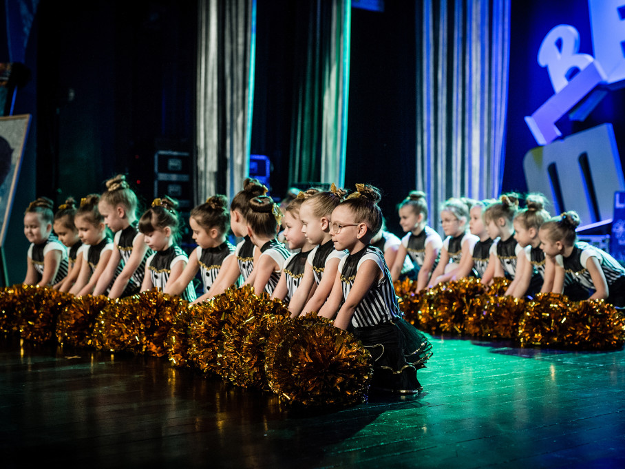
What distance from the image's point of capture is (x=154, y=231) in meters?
4.49

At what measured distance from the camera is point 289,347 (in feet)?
8.97

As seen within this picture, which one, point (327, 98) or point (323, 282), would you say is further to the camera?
point (327, 98)

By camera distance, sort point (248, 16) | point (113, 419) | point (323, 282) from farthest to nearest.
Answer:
point (248, 16) → point (323, 282) → point (113, 419)

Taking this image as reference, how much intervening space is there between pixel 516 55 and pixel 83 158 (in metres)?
5.67

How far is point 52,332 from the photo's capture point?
451cm

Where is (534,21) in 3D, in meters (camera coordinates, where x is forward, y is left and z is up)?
(9.27, -2.90, 2.77)

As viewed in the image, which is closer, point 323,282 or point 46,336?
point 323,282

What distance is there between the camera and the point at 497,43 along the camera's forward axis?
8457 millimetres

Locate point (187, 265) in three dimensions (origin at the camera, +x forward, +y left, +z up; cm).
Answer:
(438, 77, -19)

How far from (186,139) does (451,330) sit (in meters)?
4.11

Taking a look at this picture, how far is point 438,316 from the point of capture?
16.5ft

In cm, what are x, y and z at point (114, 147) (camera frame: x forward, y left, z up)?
(812, 226, 99)

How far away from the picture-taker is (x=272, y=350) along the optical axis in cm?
278

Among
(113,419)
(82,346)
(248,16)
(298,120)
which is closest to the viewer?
(113,419)

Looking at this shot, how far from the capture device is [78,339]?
4272 millimetres

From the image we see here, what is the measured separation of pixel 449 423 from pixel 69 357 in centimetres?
233

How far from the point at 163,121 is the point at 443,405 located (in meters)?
6.39

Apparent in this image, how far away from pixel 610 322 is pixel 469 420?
2.01 metres

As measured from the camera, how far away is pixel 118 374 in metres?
3.43

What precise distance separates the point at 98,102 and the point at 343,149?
282 centimetres

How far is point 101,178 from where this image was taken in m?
8.06
